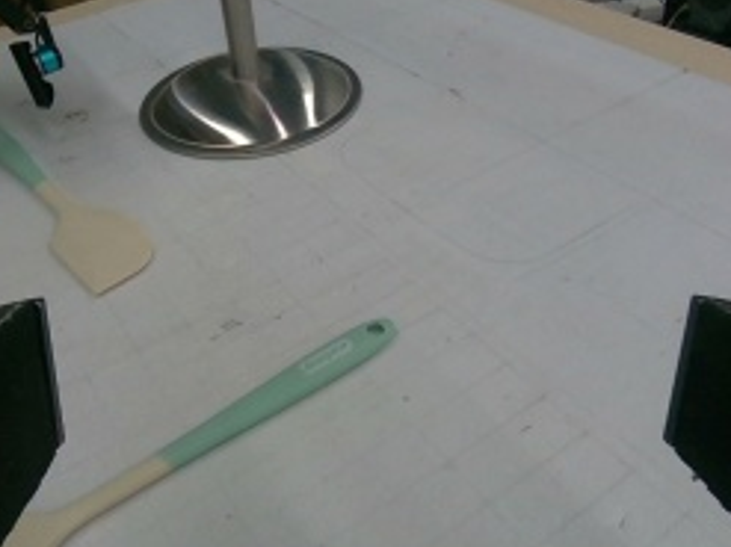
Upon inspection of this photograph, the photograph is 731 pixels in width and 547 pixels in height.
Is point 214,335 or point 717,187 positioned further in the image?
point 717,187

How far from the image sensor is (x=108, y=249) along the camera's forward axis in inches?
12.47

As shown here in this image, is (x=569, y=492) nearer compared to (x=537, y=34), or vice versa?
(x=569, y=492)

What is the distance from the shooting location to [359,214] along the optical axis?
33.3cm

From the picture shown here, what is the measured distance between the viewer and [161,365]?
26.1 cm

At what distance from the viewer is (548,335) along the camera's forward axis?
27.1 cm

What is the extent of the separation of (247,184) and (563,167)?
17.1 cm

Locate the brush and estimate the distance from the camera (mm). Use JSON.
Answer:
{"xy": [184, 442], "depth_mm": 230}

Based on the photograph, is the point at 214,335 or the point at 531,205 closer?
the point at 214,335

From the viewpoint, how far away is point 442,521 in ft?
0.694

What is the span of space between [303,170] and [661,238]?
183 millimetres

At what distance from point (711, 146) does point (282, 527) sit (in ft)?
1.005

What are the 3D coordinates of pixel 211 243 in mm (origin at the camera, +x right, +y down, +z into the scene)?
(-78, -15, 319)

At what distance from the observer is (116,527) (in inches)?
8.19

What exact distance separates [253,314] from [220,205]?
0.285 feet

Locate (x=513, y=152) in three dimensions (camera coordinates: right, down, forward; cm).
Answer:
(8.1, -6.7, 37.1)

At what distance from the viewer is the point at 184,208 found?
340mm

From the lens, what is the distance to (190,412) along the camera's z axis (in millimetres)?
244
